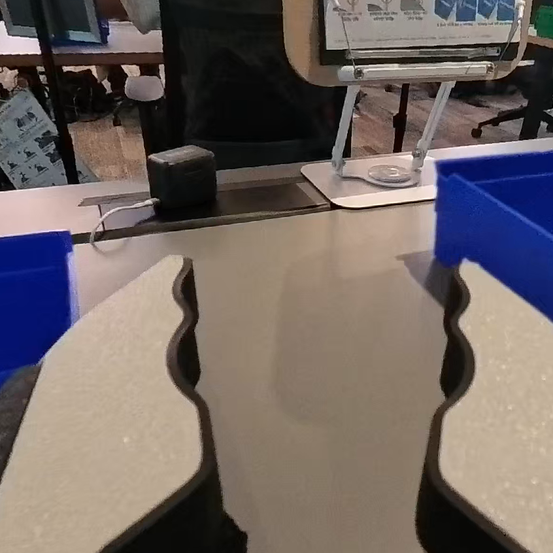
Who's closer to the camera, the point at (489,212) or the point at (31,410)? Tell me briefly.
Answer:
The point at (31,410), by the look of it.
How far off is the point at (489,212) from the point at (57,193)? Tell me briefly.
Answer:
Estimated: 52.3 cm.
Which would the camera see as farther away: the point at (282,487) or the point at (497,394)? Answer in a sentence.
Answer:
That's the point at (282,487).
